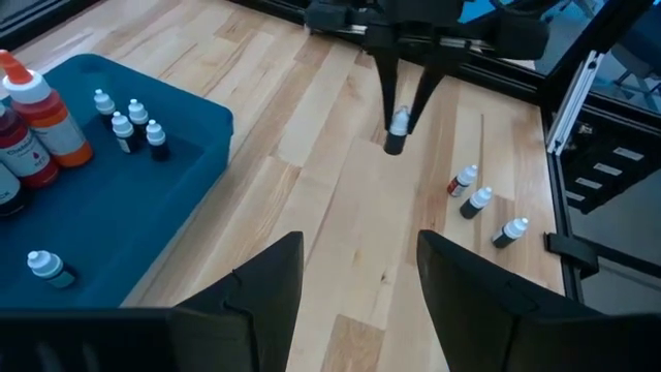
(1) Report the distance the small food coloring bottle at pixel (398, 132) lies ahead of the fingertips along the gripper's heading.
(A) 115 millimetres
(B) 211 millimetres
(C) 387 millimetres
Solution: B
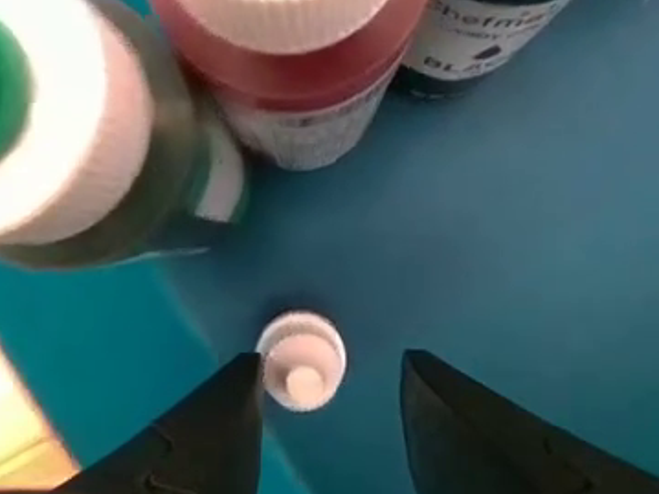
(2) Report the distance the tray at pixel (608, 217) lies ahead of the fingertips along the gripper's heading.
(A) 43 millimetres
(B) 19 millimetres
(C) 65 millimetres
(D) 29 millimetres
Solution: A
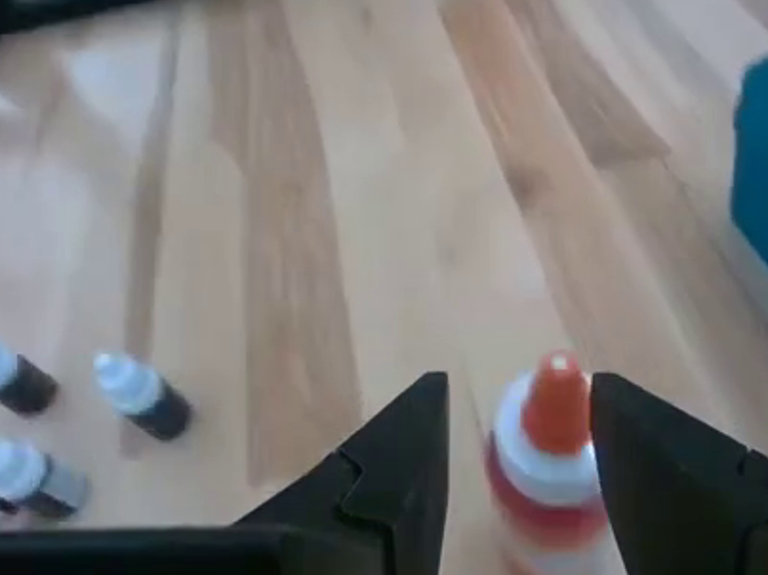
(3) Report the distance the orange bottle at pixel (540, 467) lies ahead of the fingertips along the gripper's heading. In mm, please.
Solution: 8 millimetres.
